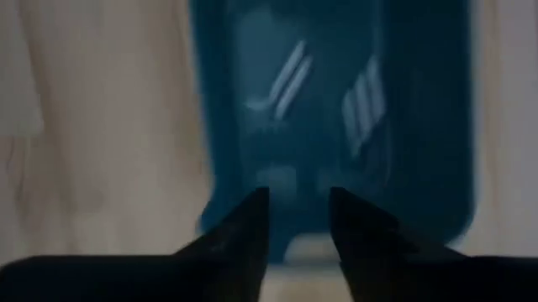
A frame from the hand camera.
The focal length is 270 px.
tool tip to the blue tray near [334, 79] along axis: 0.113 metres
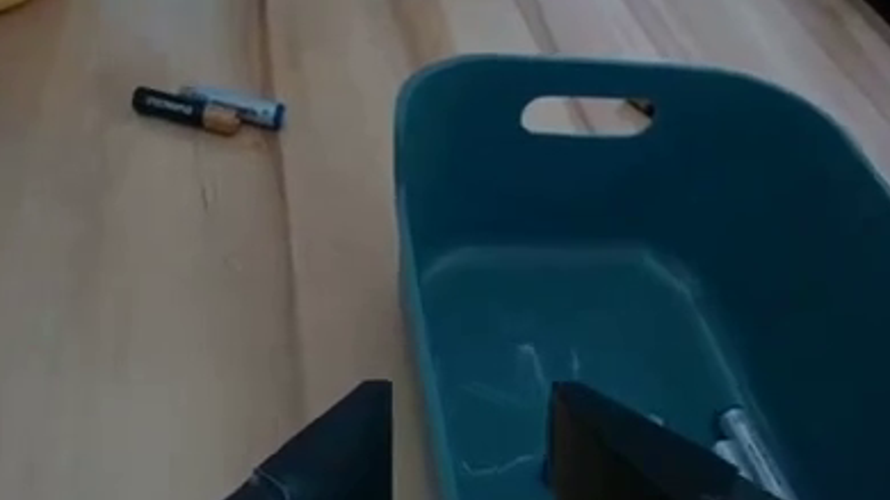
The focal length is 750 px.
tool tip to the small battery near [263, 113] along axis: 0.215 metres
